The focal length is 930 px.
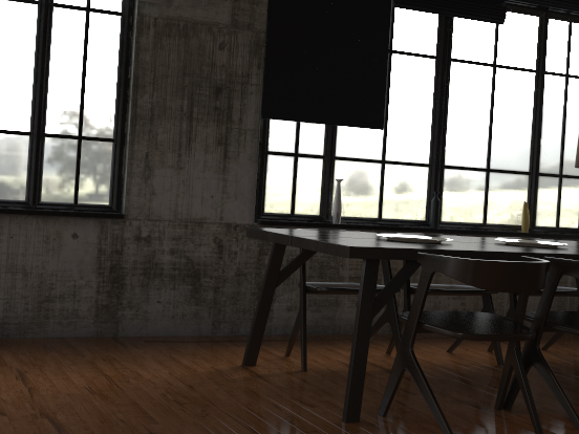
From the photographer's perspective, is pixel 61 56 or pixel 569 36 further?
pixel 569 36

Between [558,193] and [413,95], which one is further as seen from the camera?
[558,193]

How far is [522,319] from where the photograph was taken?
559cm

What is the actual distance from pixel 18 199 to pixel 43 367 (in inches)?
64.3

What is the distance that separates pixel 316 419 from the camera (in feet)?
17.5

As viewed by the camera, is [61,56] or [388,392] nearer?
[388,392]

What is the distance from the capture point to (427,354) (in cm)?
768

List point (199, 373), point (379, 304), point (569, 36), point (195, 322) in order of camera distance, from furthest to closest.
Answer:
point (569, 36)
point (195, 322)
point (199, 373)
point (379, 304)

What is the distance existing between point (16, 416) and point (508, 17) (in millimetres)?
6279

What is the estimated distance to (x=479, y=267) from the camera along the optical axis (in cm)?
501

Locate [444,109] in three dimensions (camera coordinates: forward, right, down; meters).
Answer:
(8.86, 1.48, -1.03)

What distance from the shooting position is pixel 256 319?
672 cm

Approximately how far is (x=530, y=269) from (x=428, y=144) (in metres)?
3.89

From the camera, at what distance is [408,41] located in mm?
8695

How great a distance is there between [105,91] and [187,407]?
314cm

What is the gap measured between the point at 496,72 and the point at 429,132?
980 millimetres

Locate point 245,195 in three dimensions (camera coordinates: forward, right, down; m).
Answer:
(8.01, -0.37, -0.19)

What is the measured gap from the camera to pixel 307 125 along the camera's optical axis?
27.3 feet

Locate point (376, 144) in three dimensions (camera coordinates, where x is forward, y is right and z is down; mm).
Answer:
(8616, 806, -679)

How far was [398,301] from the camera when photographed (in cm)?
869

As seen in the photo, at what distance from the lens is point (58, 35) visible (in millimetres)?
7396

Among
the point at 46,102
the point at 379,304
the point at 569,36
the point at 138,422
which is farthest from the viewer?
the point at 569,36

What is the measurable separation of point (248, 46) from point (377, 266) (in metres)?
3.17
